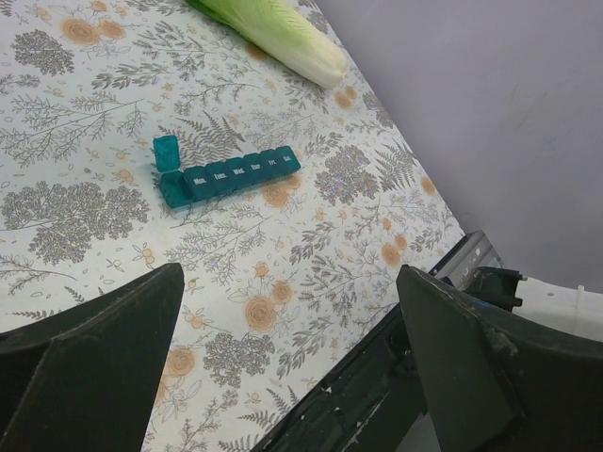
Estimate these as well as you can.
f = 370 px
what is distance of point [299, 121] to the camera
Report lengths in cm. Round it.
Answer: Roughly 60 cm.
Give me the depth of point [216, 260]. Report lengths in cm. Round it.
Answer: Roughly 43 cm.
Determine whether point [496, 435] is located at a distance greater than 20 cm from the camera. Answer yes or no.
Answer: No.
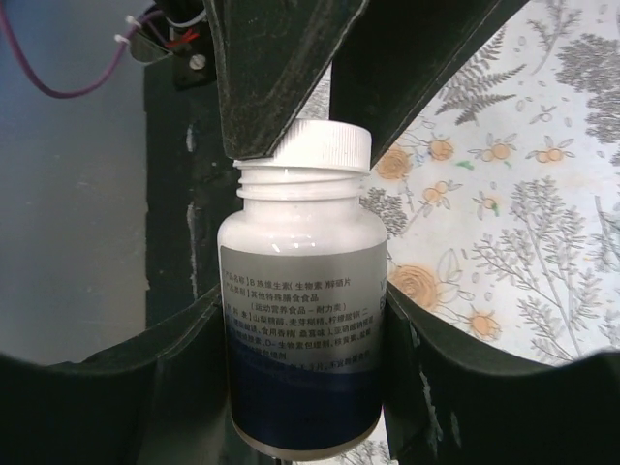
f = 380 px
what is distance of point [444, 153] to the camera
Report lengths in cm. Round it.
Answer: Roughly 30 cm.
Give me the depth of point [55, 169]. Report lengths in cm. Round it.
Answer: Roughly 45 cm.
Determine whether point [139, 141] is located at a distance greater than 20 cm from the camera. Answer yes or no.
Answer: Yes.
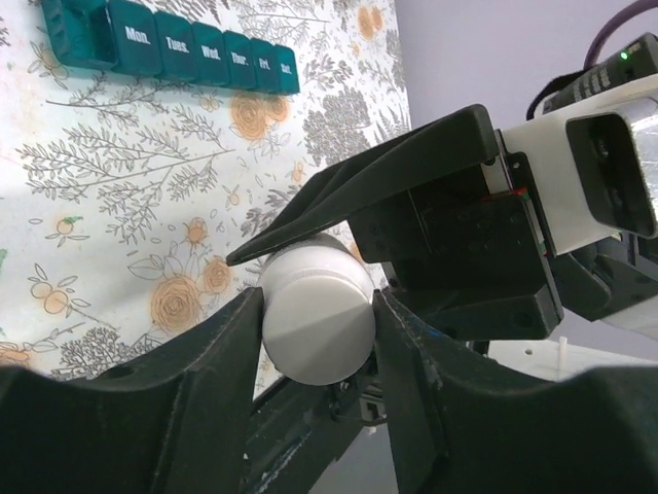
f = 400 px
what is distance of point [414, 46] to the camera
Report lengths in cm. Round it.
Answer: Roughly 64 cm.
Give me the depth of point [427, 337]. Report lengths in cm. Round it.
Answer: Roughly 10 cm.
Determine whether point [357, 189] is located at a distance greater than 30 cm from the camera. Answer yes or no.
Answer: No.
